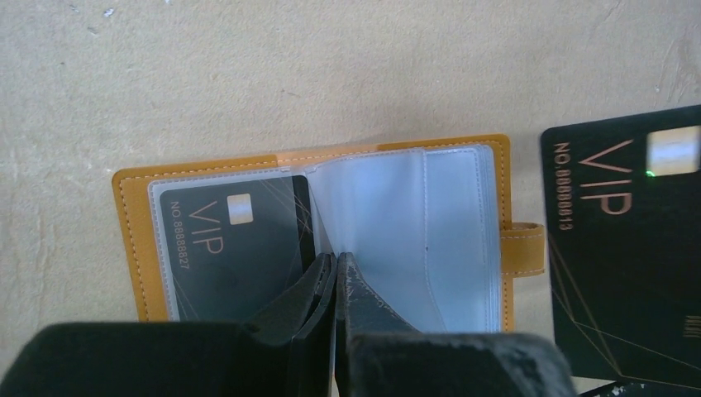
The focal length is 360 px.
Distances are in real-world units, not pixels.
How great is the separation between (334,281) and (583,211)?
7.3 cm

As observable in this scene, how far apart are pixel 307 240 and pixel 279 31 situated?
83 mm

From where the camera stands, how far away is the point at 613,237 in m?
0.09

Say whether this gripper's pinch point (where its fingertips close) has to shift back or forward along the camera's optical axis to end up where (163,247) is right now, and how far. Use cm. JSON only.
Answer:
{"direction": "back", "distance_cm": 1.9}

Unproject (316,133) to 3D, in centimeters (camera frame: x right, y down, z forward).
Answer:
(-1.6, -2.8, 14.8)

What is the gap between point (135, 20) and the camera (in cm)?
12.5

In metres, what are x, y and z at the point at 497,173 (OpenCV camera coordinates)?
(0.069, -0.014, 0.173)

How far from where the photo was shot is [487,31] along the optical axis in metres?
0.17

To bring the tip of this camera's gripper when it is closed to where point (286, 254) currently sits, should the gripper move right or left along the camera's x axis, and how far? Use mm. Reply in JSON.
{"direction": "left", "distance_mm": 20}

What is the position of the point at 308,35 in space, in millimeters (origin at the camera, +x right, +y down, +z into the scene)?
(-19, -67, 142)

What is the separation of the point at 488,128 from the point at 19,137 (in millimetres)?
186

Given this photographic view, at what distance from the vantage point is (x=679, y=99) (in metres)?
0.21

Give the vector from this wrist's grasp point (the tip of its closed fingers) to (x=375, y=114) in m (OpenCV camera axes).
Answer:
(0.016, -0.063, 0.006)

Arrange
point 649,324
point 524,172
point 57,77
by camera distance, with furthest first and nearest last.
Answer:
point 524,172 → point 57,77 → point 649,324

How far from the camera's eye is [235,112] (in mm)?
138

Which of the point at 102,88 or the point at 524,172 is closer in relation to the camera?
the point at 102,88

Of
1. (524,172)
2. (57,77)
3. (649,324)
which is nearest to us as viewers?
(649,324)

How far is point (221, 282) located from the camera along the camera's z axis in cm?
13.4

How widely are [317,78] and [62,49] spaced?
8.8 cm

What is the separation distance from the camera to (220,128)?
0.14m

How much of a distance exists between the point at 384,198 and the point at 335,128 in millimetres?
36

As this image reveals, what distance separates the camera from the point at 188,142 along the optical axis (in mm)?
134

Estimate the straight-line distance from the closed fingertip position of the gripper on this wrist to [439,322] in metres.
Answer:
0.05

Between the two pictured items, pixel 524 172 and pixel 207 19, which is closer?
pixel 207 19

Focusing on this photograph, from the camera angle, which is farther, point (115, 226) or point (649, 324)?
point (115, 226)

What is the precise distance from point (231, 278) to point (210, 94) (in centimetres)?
7.0

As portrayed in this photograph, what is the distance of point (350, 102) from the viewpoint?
15.1 cm
